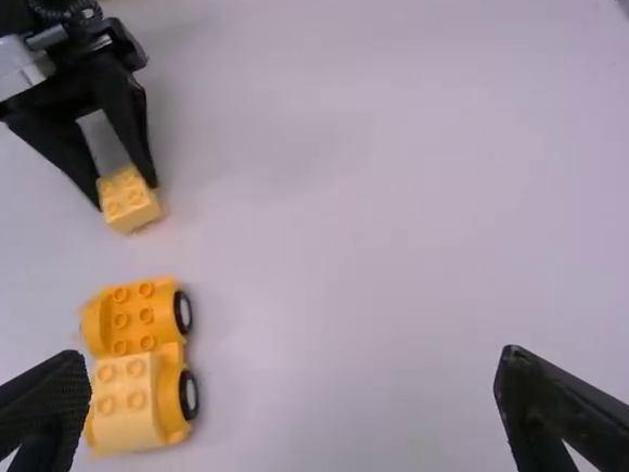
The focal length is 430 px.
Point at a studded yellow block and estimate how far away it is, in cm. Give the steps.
Location: (130, 206)
Endpoints: (115, 173), (139, 227)
Apparent size = √((139 - 115)² + (227 - 173)²) = 59 px
True size ≈ 4.0 cm
Depth = focal length · true size / apparent size = 430 · 4.0 / 59 = 29.2 cm
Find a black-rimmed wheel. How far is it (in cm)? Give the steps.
Location: (189, 393)
Endpoints: (186, 370), (191, 420)
Apparent size = √((191 - 186)² + (420 - 370)²) = 50 px
True size ≈ 2.7 cm
Depth = focal length · true size / apparent size = 430 · 2.7 / 50 = 23.2 cm
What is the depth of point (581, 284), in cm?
26.0
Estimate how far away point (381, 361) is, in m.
0.253
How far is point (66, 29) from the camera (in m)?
0.235
